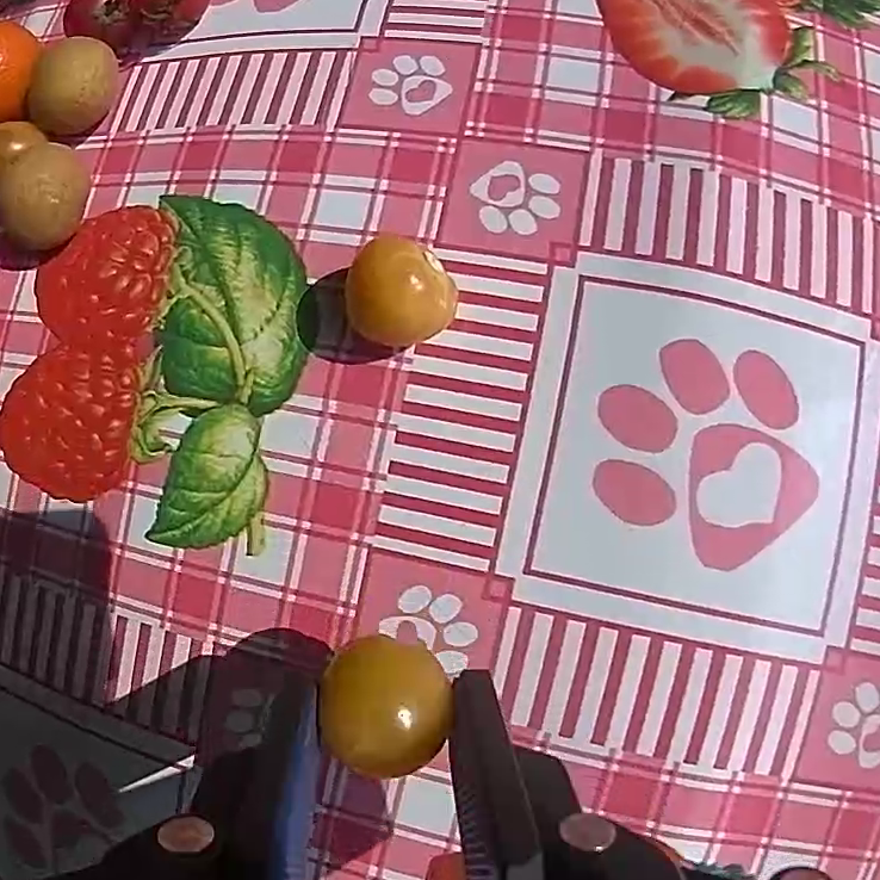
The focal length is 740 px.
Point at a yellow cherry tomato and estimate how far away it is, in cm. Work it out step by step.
Location: (388, 706)
Endpoints: (385, 634), (385, 780)
Apparent size = 780 - 634 = 146 px
Actual size ≈ 2.3 cm
Distance = focal length · actual size / apparent size = 740 · 2.3 / 146 = 11.7 cm
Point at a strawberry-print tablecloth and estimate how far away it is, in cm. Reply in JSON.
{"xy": [698, 438], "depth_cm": 12.9}
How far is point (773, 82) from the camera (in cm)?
12.6
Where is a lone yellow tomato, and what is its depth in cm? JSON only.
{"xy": [400, 291], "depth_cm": 13.3}
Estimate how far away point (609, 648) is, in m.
0.131
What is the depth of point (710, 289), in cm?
12.9
